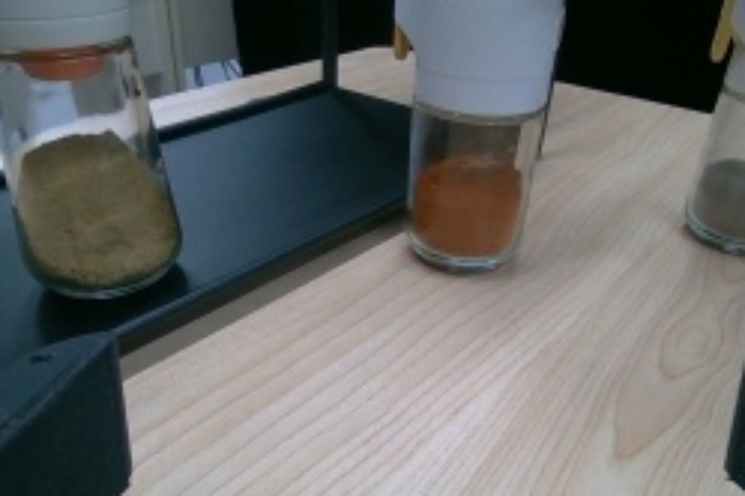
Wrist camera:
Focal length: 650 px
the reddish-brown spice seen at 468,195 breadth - 5 centimetres.
